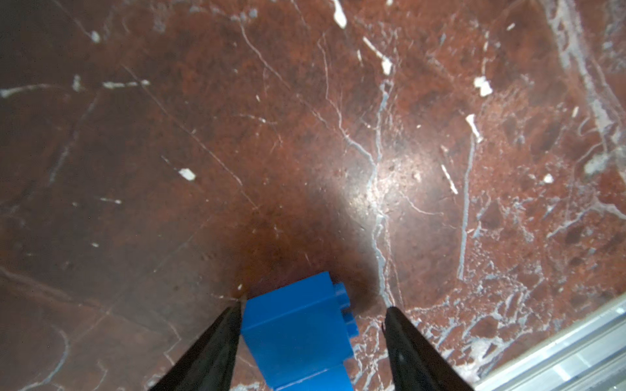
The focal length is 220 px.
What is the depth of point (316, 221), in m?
0.092
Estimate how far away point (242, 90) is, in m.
0.076
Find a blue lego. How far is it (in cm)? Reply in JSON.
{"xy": [298, 325], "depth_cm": 8.6}
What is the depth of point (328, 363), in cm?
9.2
